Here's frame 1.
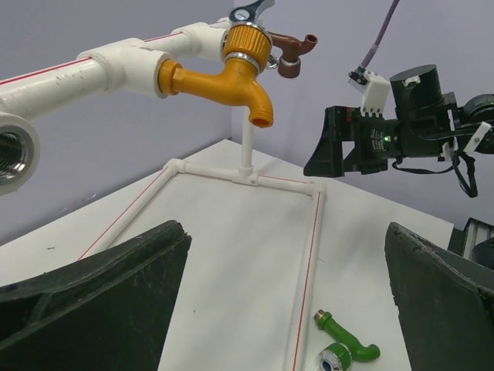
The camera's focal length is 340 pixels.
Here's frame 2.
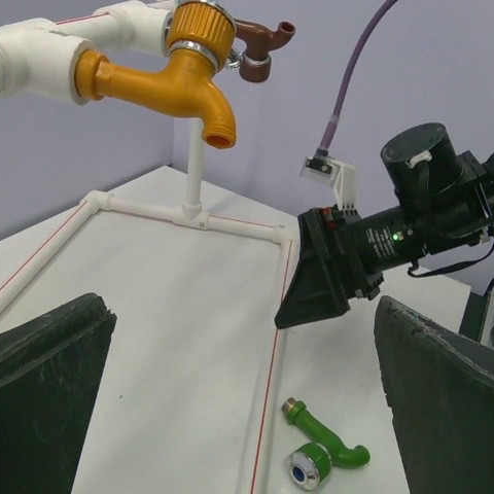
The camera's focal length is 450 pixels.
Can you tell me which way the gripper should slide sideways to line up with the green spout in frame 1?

Right.

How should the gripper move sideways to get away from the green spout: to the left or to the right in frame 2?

Left.

